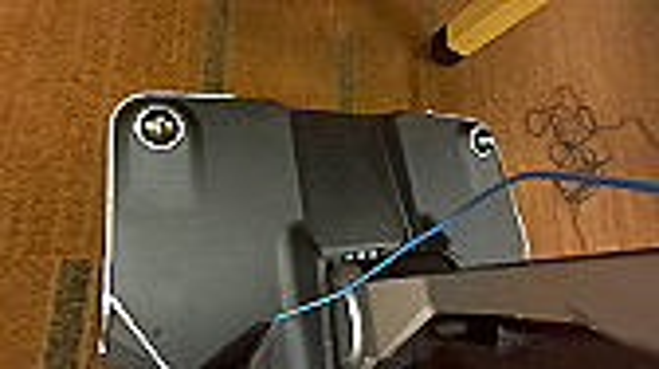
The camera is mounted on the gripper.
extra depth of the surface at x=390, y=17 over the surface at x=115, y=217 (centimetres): 63.5
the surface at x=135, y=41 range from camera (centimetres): 71.5
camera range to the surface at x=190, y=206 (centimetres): 43.1
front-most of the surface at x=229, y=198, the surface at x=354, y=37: surface at x=229, y=198
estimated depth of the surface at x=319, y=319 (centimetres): 41.1
